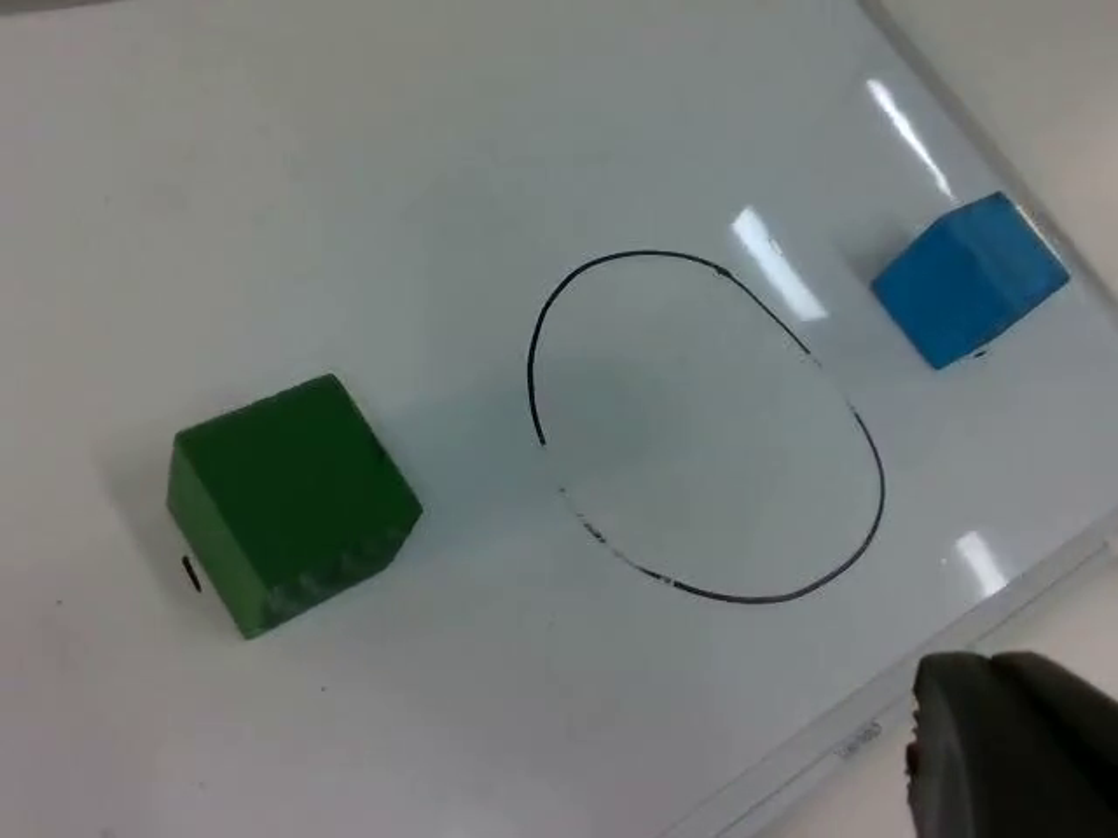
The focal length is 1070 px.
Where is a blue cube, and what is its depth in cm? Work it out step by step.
Location: (980, 269)
Edge pixels: (929, 229), (1007, 328)
Size in the image = √((1007 - 929)² + (328 - 229)²) = 126 px
True size ≈ 5.3 cm
Distance = focal length × true size / size in the image = 1070 × 5.3 / 126 = 45.0 cm
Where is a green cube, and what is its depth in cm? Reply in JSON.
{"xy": [292, 507], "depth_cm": 29.0}
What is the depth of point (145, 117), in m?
0.404
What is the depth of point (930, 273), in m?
0.467
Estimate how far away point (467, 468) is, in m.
0.377
